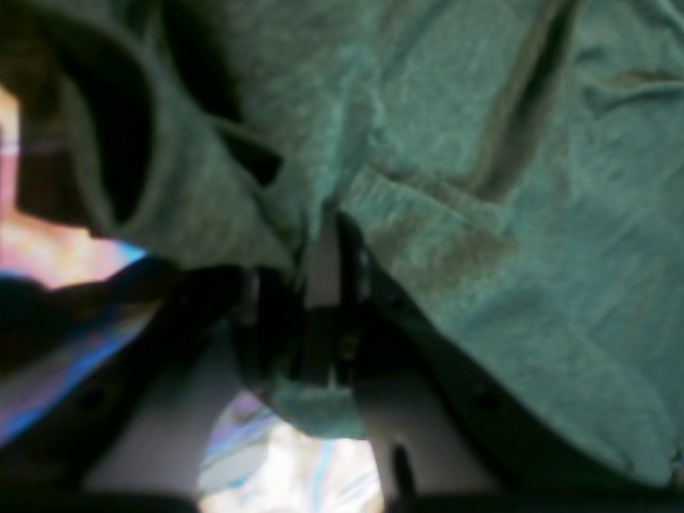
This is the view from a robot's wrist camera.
[request] does the camera sit more than 20 centimeters from pixel (x=40, y=115)
[reply] no
[request] Can you tell how far pixel (x=95, y=261) is from the camera, in centimetres? Round it. Tell me briefly.
[reply] 9 centimeters from the camera.
[request] Which object has the greater depth, pixel (x=415, y=341) or pixel (x=342, y=470)? Tell me briefly.
[reply] Pixel (x=342, y=470), by depth.
[request] Checking: how far is pixel (x=382, y=191) from my camera right now, in centimetres? Round it. Tell me briefly.
[reply] That's 13 centimeters.
[request] Which has the lower depth value, pixel (x=21, y=288) or pixel (x=454, y=87)? Tell me briefly.
[reply] Pretty sure it's pixel (x=21, y=288).
[request] Straight-line distance, pixel (x=95, y=261) to pixel (x=454, y=87), in centimetres? Round it. Tell me briefly.
[reply] Just about 13 centimeters.
